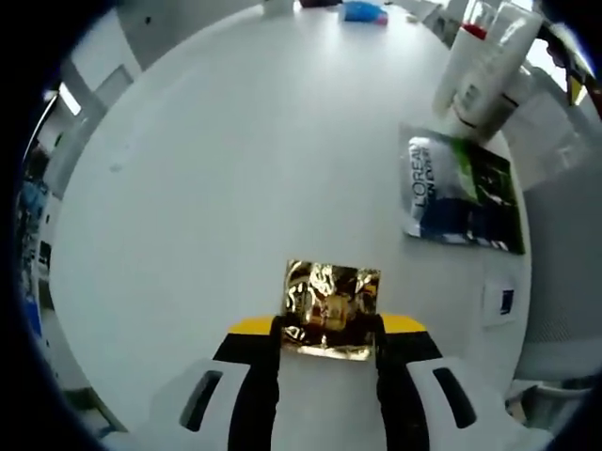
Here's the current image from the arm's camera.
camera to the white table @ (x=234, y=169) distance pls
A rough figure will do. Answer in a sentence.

From the viewpoint of this photo, the white table @ (x=234, y=169) is 6 inches away.

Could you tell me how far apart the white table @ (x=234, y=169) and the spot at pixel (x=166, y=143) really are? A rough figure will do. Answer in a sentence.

Taking depth into account, the white table @ (x=234, y=169) and the spot at pixel (x=166, y=143) are 5 inches apart.

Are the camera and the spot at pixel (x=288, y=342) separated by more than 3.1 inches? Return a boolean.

true

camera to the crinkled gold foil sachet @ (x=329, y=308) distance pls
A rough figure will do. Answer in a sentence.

From the lens, the crinkled gold foil sachet @ (x=329, y=308) is about 5 inches away.

